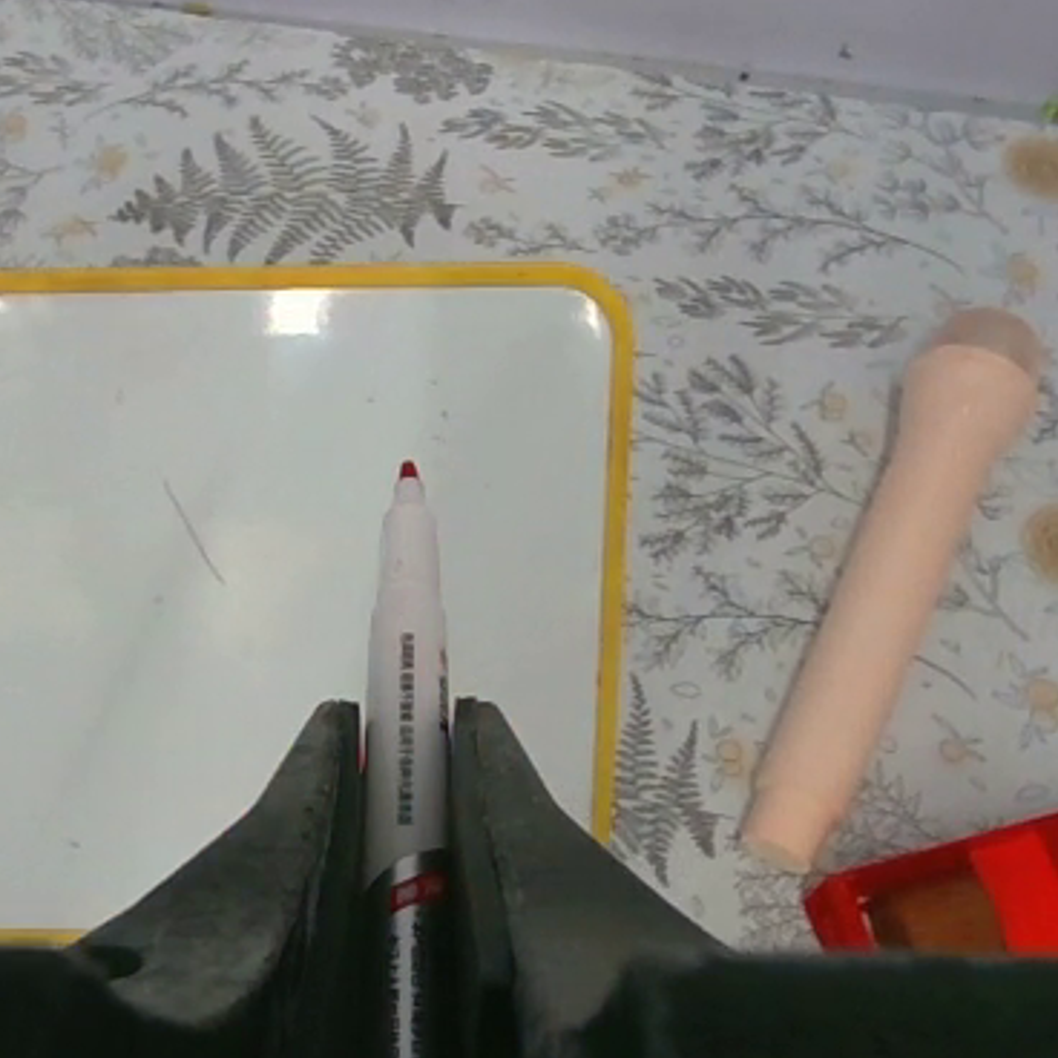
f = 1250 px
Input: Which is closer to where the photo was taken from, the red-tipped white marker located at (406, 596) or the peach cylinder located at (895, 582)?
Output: The red-tipped white marker is the nearer one.
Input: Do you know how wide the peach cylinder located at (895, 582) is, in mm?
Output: Just about 35 mm.
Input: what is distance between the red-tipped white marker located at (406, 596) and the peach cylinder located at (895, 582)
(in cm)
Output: Roughly 33.2 cm.
